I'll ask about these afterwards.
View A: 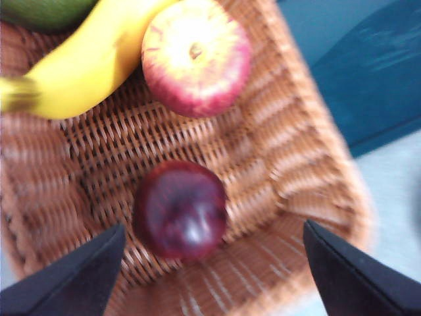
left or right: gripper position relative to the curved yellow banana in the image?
right
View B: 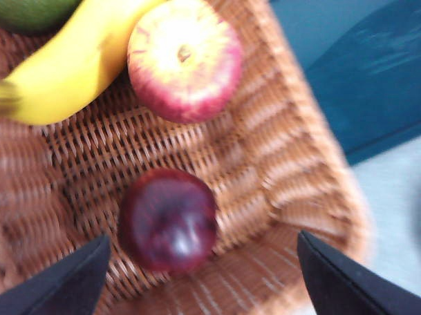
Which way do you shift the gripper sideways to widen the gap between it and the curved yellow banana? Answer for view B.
right
